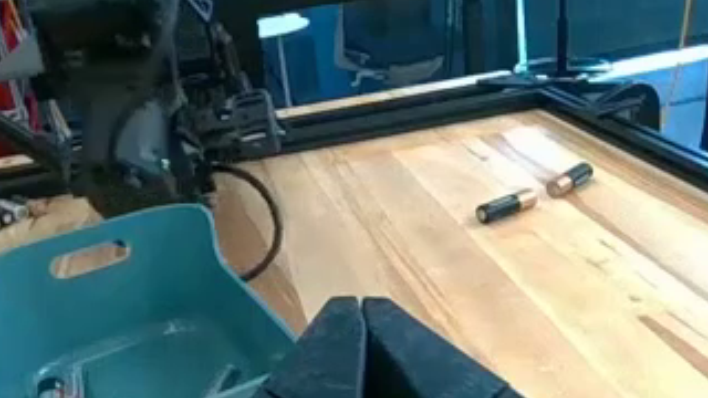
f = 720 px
From the viewpoint, the surface at 631,206 is farther than the surface at 142,29 by approximately 0.113m.
Of the surface at 368,383 and the surface at 193,149, the camera is closer to the surface at 368,383.
Of the two, the surface at 348,385 and the surface at 54,25, the farther is the surface at 54,25.
The distance of the surface at 54,25 from the surface at 368,383 is about 0.402m.
The photo places the surface at 653,175 at a depth of 0.604m.
